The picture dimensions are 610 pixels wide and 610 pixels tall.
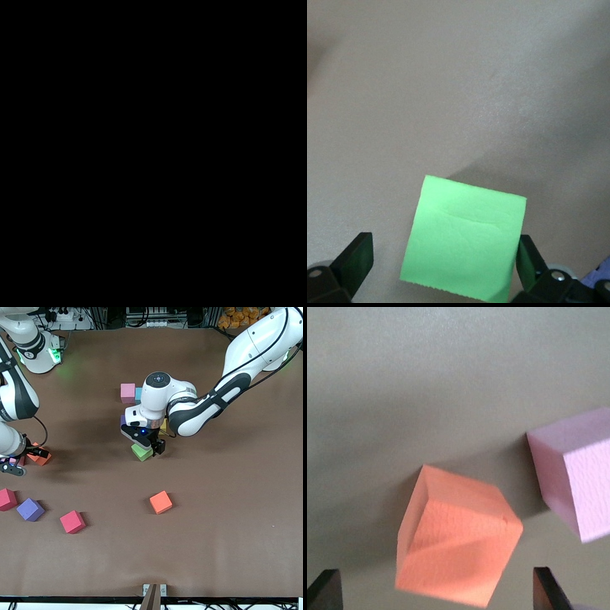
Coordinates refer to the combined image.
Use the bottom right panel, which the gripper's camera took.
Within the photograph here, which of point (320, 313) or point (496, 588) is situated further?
point (496, 588)

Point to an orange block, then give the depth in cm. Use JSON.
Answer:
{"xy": [457, 538], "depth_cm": 18.3}

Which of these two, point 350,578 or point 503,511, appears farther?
point 350,578

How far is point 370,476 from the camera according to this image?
8.98 inches

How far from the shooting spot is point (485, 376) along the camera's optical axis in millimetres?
218

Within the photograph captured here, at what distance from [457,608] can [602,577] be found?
13.0 centimetres

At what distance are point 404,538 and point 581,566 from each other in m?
0.162

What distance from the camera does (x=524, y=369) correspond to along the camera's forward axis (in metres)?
0.219

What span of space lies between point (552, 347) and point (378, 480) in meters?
0.151

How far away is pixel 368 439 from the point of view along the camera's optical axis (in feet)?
0.720

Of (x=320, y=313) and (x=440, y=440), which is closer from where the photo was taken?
(x=320, y=313)

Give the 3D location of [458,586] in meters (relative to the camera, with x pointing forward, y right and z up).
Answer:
(0.193, 0.000, -0.075)

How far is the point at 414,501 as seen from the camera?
216mm

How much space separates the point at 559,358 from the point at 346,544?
20.2cm

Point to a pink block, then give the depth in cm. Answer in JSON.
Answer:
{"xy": [602, 471], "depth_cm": 18.3}

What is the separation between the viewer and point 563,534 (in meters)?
0.267

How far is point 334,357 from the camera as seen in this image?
0.658 feet

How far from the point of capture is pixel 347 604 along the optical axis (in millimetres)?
259

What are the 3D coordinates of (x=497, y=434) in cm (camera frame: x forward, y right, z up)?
(23.2, 2.8, 1.7)
